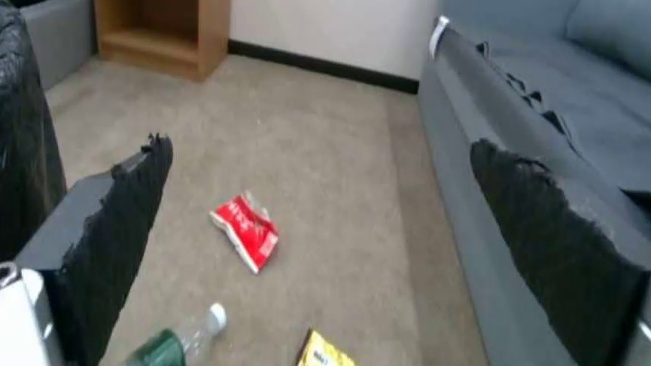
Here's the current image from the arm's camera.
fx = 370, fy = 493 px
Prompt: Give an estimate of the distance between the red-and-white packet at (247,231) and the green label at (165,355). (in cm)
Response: 28.8 centimetres.

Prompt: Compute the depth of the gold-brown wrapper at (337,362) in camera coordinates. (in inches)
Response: 22.1 inches.

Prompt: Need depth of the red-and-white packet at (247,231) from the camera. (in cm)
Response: 74.9 centimetres.

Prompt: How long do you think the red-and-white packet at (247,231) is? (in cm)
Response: 15.3 centimetres.

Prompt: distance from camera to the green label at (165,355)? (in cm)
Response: 48.3 centimetres.

